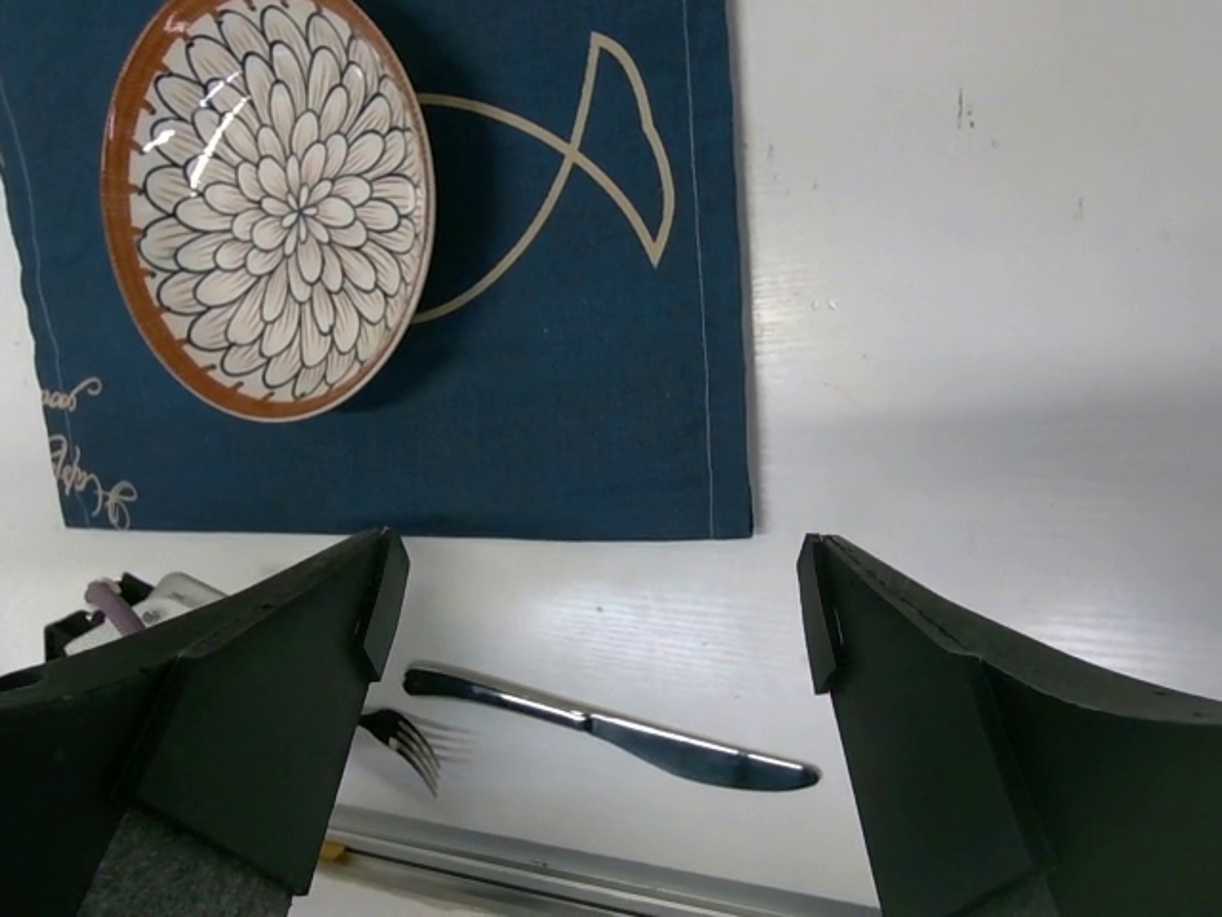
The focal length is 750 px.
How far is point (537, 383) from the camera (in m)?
0.349
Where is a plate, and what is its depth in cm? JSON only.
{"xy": [270, 191], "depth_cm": 38.1}
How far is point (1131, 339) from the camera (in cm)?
26.3
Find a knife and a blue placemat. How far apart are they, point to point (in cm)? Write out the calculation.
Knife: at (697, 759), depth ≈ 35.6 cm
Blue placemat: at (558, 400), depth ≈ 34.6 cm
Offset across the image ≈ 18.2 cm
Depth offset = 35.6 - 34.6 = 1.0 cm
Distance = √(offset across the image² + depth offset²) = √(18.2² + 1.0²) = 18.2 cm
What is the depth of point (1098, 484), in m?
0.275
